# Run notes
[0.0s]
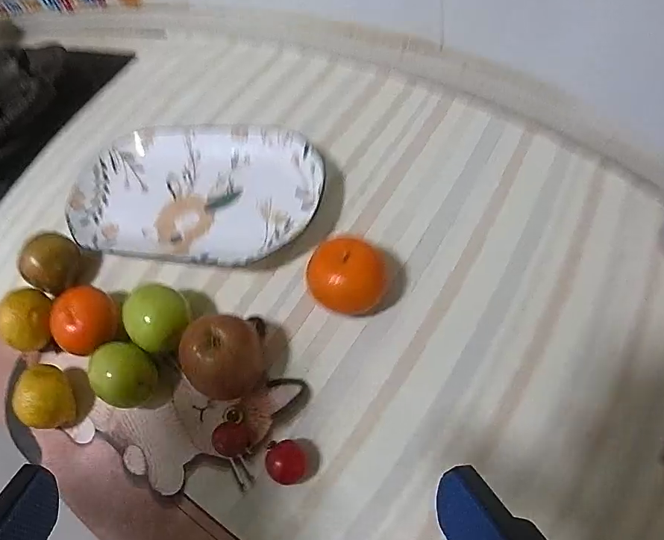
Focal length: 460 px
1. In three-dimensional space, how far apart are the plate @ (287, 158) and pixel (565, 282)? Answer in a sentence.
The actual distance between the plate @ (287, 158) and pixel (565, 282) is close to 281 mm.
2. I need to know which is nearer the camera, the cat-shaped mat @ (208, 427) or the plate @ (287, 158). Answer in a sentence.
Of the plate @ (287, 158) and the cat-shaped mat @ (208, 427), the one nearer the lens is the cat-shaped mat.
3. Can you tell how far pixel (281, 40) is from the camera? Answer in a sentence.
The camera's distance to pixel (281, 40) comes out to 555 mm.
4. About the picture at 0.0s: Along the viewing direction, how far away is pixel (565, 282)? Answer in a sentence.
As far as I can tell, pixel (565, 282) is 367 mm from the camera.
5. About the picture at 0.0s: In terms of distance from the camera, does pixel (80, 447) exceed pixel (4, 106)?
No
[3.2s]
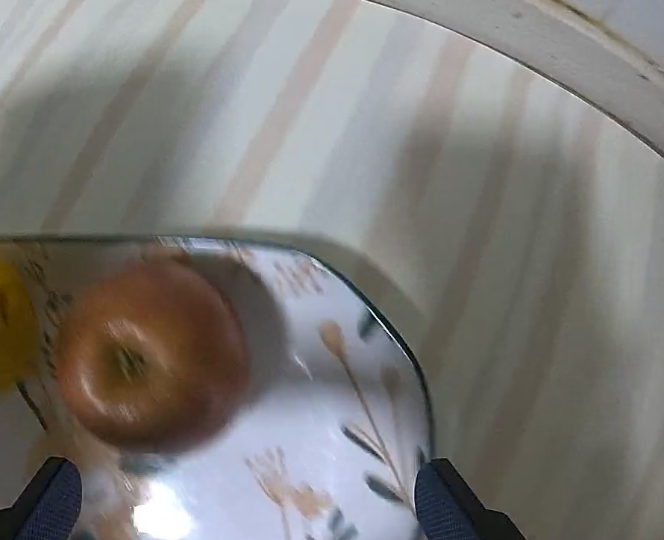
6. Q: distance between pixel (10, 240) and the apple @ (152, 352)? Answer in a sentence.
The apple @ (152, 352) lies at a distance from pixel (10, 240) of about 104 mm.
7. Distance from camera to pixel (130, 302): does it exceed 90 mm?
Yes
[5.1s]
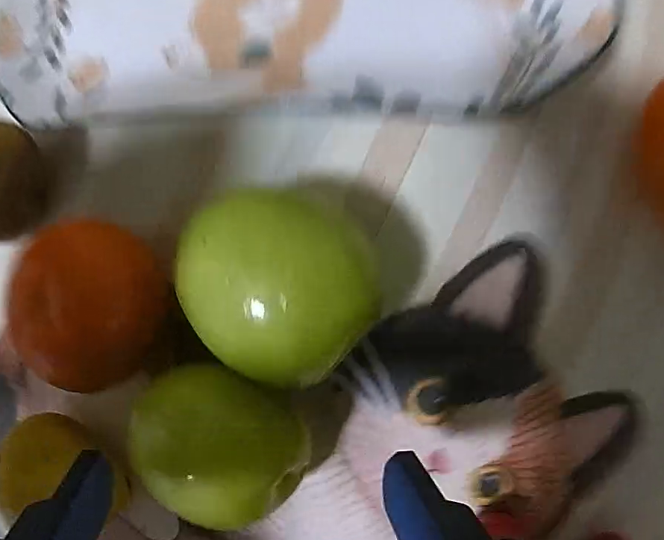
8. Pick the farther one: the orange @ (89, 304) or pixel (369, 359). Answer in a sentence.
Of the orange @ (89, 304) and pixel (369, 359), the more distant from the viewpoint is pixel (369, 359).
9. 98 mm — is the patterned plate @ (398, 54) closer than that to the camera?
No
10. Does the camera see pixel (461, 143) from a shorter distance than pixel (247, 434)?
No
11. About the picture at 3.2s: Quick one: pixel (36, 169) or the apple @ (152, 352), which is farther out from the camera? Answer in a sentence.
Seen from the camera, of the apple @ (152, 352) and pixel (36, 169) the further one is pixel (36, 169).
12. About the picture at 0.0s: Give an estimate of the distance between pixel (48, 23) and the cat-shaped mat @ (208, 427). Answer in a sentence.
As the crow flies, pixel (48, 23) to the cat-shaped mat @ (208, 427) is 928 mm.
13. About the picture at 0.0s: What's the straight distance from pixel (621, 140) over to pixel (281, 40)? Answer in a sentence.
As the crow flies, pixel (621, 140) to pixel (281, 40) is 421 mm.
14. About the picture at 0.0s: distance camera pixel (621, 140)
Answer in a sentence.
As far as I can tell, pixel (621, 140) is 391 mm from the camera.
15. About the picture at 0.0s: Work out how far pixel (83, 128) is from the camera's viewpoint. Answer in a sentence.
The estimated depth of pixel (83, 128) from the camera is 553 mm.
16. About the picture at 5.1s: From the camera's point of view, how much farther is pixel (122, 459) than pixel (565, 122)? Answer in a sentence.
How much farther pixel (122, 459) is than pixel (565, 122) from the camera: 30 mm.
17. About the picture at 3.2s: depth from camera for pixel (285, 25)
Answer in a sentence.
The distance from the camera to pixel (285, 25) is 221 mm.
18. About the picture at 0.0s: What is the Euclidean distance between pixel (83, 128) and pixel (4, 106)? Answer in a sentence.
distance from pixel (83, 128) to pixel (4, 106) is roughly 231 mm
